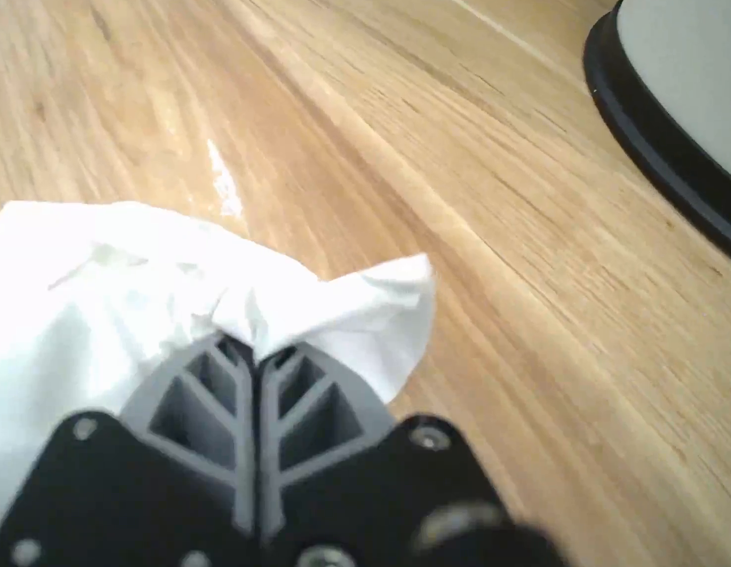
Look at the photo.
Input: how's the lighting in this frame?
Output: bright, with some washed-out highlights
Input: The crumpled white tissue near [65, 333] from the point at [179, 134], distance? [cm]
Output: 7.7 cm
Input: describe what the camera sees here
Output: A black and grey two-finger gripper is pinching a crumpled white tissue or cloth on a wood-grain surface, with part of a pale, black-rimmed object at the top right.
